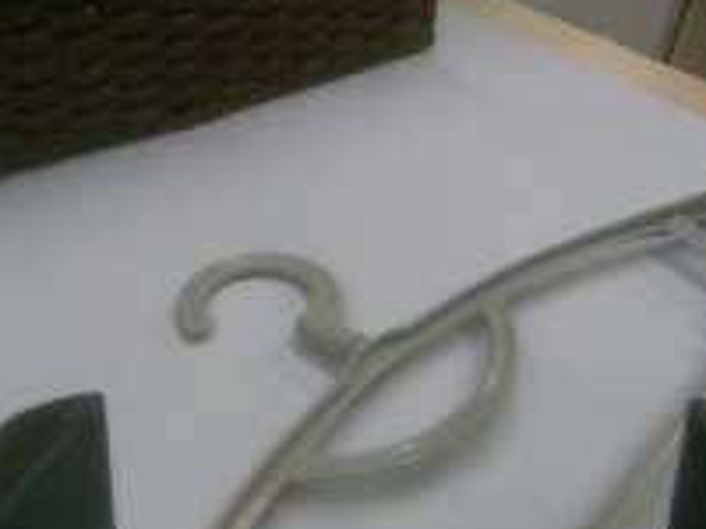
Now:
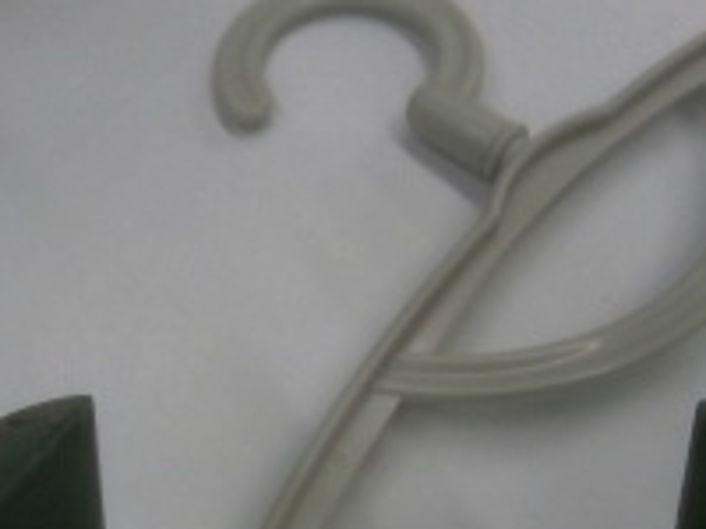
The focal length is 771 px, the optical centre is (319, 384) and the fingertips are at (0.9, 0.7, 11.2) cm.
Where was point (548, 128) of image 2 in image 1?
[380, 333]
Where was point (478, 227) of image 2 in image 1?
[335, 386]
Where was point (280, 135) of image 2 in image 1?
[215, 344]
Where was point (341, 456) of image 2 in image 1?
[248, 510]
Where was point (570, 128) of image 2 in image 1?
[393, 334]
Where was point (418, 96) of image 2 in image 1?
[302, 319]
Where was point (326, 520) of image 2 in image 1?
out of view
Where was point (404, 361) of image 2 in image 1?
[287, 460]
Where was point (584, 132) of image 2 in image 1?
[401, 337]
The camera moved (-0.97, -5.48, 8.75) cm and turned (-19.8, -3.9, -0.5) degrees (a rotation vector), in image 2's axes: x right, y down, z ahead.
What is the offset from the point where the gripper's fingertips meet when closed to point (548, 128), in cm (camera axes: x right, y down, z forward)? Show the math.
Match in image 1: (380, 333)
Lens distortion: small
Without the rotation = (380, 333) rotated by (19.8, 3.9, 0.5) degrees = (443, 46)
Shift in x = 443 - 548 = -105 px
Pixels from centre = 443 - 319 = 124 px
Depth = (focal length * move right - pixels from centre * move ahead) / shift = (771 * (-0.97) - 124 * 8.75) / (-105) = (-747.87 - 1085) / (-105) = -1832.87 / (-105) = 17.5 cm
Right of the camera = (x - centre x) * depth / focal length = (548 - 319) * 17.5 / 771 = 5.2 cm
Down from the camera = (y - centre y) * depth / focal length = (128 - 384) * 17.5 / 771 = -5.8 cm
Offset = (right, down, depth) - fingertips = (5.2, -5.8, 17.5) - (0.9, 0.7, 11.2) = (4.3, -6.5, 6.3) cm
Is that point where the fingertips would close? no
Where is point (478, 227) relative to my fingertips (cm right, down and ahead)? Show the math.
Match in image 1: (335, 386)
Lens distortion: small
Without the rotation = (335, 386) rotated by (19.8, 3.9, 0.5) degrees = (392, 108)
Shift in y = 108 - 227 = -119 px
Pixels from centre = 108 - 384 = -276 px
Depth = (focal length * move down - pixels from centre * move ahead) / shift = (771 * (-5.48) - (-276) * 8.75) / (-119) = (-4225.08 - (-2415)) / (-119) = -1810.08 / (-119) = 15.2 cm
Right of the camera = (x - centre x) * depth / focal length = (478 - 319) * 15.2 / 771 = 3.1 cm
Down from the camera = (y - centre y) * depth / focal length = (227 - 384) * 15.2 / 771 = -3.1 cm
Offset = (right, down, depth) - fingertips = (3.1, -3.1, 15.2) - (0.9, 0.7, 11.2) = (2.2, -3.8, 4.0) cm
Is that point where the fingertips would close? no
